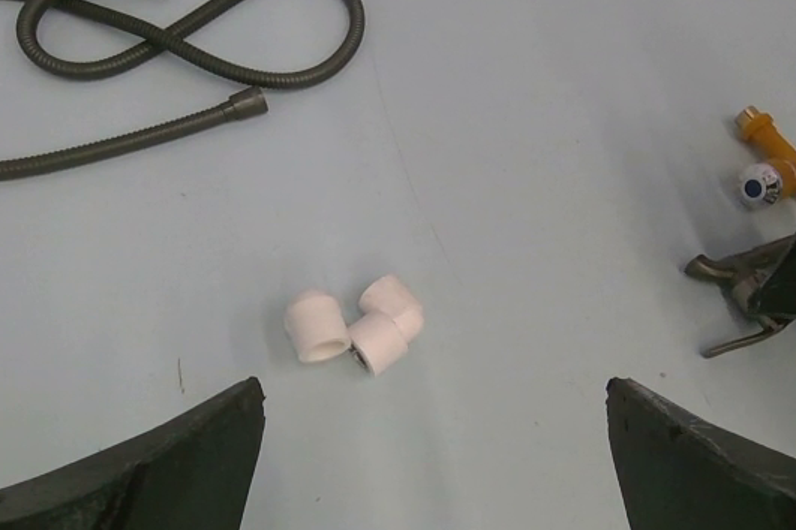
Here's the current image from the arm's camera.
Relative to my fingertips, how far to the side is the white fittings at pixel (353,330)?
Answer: left 5.3 cm
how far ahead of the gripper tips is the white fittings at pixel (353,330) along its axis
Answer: roughly 15.4 cm
